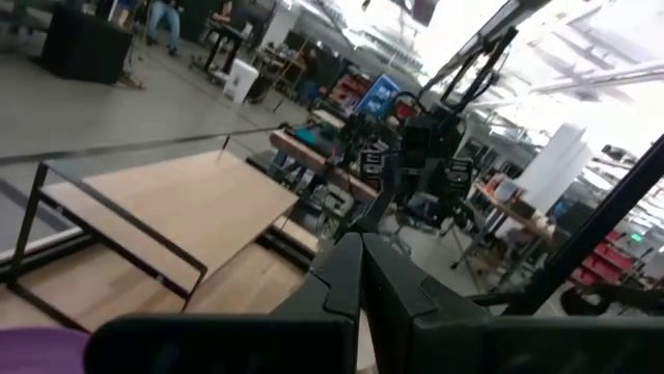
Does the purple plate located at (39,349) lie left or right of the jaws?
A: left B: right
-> A
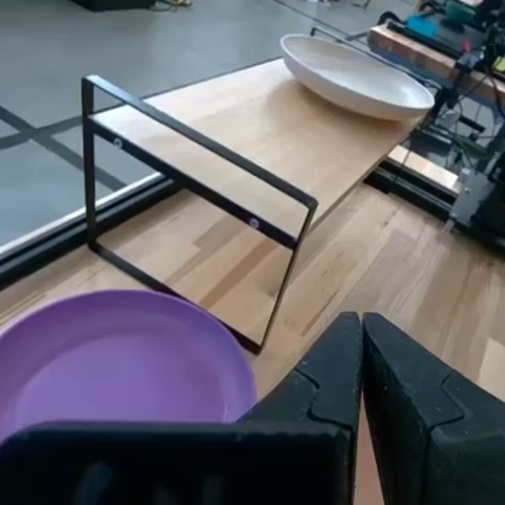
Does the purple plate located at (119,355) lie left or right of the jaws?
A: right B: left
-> B
